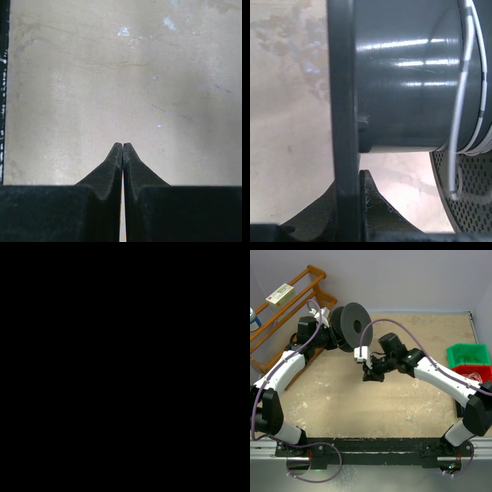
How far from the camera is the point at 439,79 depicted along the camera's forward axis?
0.10 m

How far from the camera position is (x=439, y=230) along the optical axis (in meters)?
0.03

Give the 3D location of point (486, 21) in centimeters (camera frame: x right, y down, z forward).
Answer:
(4.1, -3.6, 9.8)

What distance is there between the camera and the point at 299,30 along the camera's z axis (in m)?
0.35

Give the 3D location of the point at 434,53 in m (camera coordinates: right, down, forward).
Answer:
(0.022, -0.023, 0.095)

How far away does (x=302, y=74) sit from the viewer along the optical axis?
1.135 feet

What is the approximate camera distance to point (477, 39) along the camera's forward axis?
96 millimetres

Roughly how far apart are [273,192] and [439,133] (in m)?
0.26

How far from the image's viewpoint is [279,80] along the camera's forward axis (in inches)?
12.84

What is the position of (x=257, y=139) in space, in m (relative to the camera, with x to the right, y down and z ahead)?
(-0.127, 0.021, 0.301)

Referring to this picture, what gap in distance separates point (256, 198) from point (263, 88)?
4.87 inches

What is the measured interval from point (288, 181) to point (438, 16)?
0.27 meters

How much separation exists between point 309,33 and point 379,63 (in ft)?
0.97

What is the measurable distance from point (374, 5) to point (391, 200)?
35.6 centimetres

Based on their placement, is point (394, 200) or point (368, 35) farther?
point (394, 200)

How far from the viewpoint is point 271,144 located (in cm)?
31.0

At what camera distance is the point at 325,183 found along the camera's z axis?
0.35 m

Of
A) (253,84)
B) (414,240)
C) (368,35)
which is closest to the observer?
(414,240)

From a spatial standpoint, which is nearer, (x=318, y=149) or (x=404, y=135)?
(x=404, y=135)

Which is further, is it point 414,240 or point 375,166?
point 375,166

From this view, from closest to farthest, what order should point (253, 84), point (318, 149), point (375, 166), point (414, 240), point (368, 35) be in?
1. point (414, 240)
2. point (368, 35)
3. point (253, 84)
4. point (318, 149)
5. point (375, 166)

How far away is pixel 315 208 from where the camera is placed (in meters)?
0.09

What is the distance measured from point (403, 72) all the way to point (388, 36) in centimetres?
1.3
